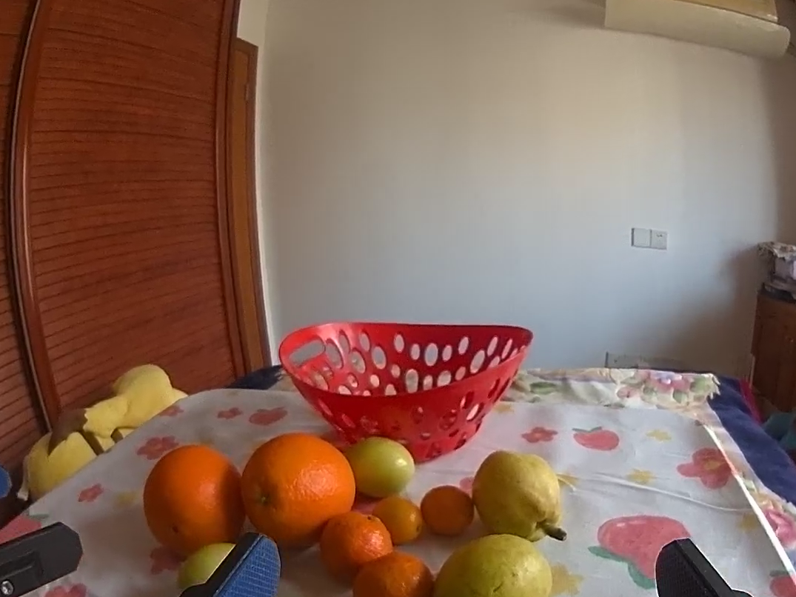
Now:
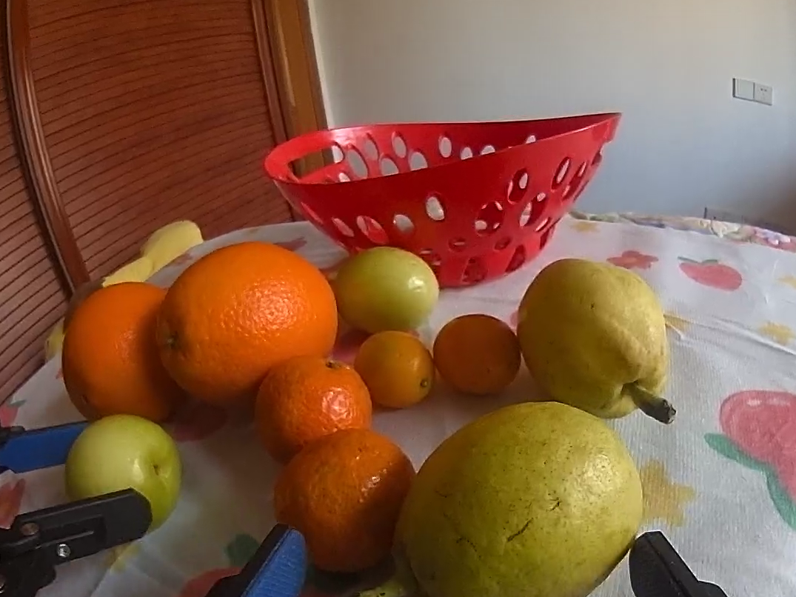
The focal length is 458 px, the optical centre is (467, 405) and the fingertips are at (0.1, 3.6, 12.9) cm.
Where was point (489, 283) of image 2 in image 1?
[442, 458]
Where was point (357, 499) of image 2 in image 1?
[411, 584]
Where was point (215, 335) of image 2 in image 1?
[298, 497]
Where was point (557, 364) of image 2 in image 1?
[500, 514]
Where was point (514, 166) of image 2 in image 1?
[466, 389]
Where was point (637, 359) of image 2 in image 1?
[543, 508]
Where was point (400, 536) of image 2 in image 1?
out of view
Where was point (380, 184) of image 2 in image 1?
[381, 399]
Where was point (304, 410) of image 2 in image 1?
[362, 543]
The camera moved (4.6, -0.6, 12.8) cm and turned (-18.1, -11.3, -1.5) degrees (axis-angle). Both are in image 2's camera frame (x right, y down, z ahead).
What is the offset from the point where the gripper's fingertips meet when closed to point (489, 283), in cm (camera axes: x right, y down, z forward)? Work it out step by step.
Same point in image 1: (442, 458)
Lens distortion: small
Without the rotation = (442, 458) rotated by (18.1, 11.3, 1.5) degrees = (534, 312)
Shift in x = 534 - 489 = 45 px
Pixels from centre = 534 - 467 = 67 px
Depth = (focal length · move right - pixels from centre · move ahead) / shift = (458 · 4.6 - 67 · 12.8) / 45 = (2106.8 - 857.6) / 45 = 1249.2 / 45 = 27.8 cm
Right of the camera ≈ 1.4 cm
Down from the camera ≈ -7.6 cm
From the fingertips = (right, down, depth) - fingertips = (1.4, -7.6, 27.8) - (0.1, 3.6, 12.9) = (1.3, -11.2, 14.9) cm
Between the fingers? no
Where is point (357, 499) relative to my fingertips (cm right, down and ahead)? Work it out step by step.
Same point in image 1: (411, 584)
Lens distortion: small
Without the rotation = (411, 584) rotated by (18.1, 11.3, 1.5) degrees = (501, 430)
Shift in x = 501 - 357 = 144 px
Pixels from centre = 501 - 467 = 34 px
Depth = (focal length · move right - pixels from centre · move ahead) / shift = (458 · 4.6 - 34 · 12.8) / 144 = (2106.8 - 435.2) / 144 = 1671.6 / 144 = 11.6 cm
Right of the camera = (x - centre x) · depth / focal length = (357 - 467) · 11.6 / 458 = -2.8 cm
Down from the camera = (y - centre y) · depth / focal length = (499 - 405) · 11.6 / 458 = 2.4 cm
From the fingertips = (right, down, depth) - fingertips = (-2.8, 2.4, 11.6) - (0.1, 3.6, 12.9) = (-2.9, -1.2, -1.3) cm
Between the fingers? maybe
